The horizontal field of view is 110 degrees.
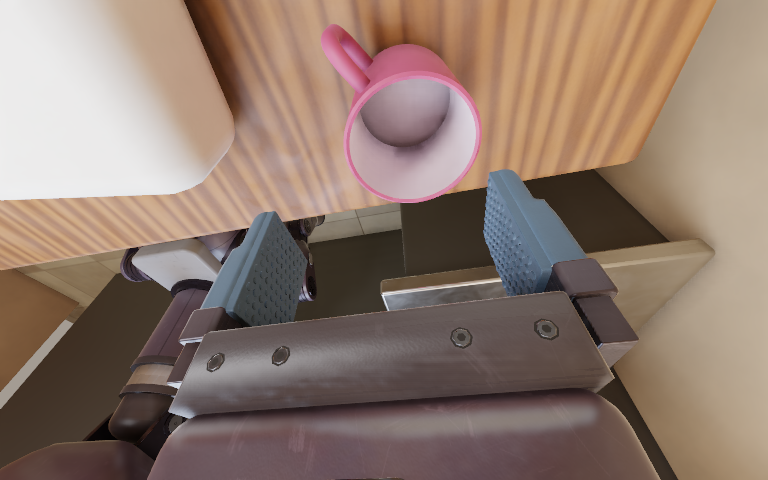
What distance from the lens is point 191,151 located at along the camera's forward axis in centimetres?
18.7

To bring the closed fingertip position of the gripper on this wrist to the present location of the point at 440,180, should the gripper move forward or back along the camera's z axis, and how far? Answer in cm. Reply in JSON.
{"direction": "forward", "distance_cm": 8.7}

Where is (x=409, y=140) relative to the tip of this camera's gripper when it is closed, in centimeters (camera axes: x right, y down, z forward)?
(2.5, -9.1, 13.8)

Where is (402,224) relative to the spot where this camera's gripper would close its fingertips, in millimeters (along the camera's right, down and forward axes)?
(52, -35, 628)

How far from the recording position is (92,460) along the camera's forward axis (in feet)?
1.435

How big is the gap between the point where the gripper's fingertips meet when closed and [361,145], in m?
0.122

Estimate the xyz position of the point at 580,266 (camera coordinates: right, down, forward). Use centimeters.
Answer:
(5.2, 0.7, 7.1)

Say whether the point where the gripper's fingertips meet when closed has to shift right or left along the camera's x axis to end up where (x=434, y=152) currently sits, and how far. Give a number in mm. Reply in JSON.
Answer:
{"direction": "right", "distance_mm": 46}

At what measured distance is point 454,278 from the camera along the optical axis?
54.0cm

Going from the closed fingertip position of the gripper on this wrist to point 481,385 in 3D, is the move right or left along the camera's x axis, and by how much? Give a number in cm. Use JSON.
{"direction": "right", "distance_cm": 1.9}

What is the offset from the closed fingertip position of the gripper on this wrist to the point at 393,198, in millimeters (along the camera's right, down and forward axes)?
(7, -25, 85)

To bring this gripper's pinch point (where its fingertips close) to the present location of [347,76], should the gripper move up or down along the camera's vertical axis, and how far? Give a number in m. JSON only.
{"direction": "up", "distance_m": 0.091}

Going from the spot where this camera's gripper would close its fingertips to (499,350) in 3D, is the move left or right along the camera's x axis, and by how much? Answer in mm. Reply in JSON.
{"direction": "right", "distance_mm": 24}

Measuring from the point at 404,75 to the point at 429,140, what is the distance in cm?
11.6

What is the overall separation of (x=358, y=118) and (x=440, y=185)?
0.312ft

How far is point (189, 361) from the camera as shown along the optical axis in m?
0.078

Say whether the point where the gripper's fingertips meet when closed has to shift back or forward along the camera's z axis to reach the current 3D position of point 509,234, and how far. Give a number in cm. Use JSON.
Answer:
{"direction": "back", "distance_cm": 3.5}

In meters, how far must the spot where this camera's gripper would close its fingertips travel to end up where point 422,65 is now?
0.104

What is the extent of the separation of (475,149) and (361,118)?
118 mm

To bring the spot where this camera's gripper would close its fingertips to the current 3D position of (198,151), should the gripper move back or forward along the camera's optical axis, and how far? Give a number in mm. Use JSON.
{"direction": "forward", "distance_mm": 61}
